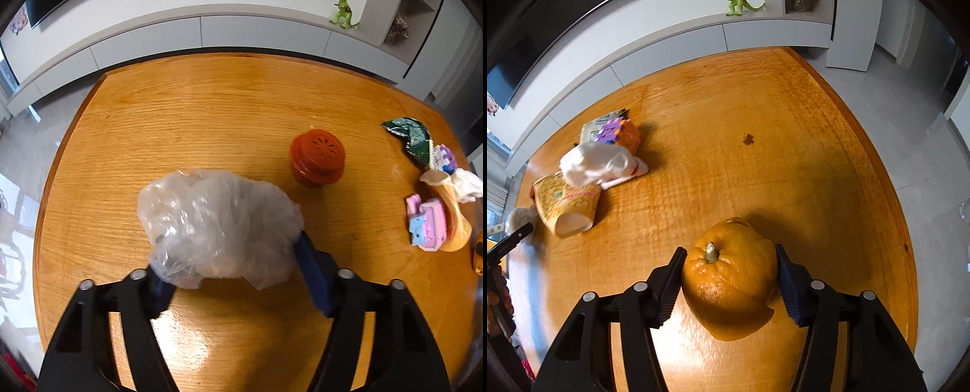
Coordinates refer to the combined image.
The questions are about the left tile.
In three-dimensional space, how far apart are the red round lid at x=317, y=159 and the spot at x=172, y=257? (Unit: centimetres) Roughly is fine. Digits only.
11
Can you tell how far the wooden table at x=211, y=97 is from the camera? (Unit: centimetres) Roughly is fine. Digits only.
19
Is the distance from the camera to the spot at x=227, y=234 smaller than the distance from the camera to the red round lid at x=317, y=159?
Yes.
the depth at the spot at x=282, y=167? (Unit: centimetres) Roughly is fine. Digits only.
16
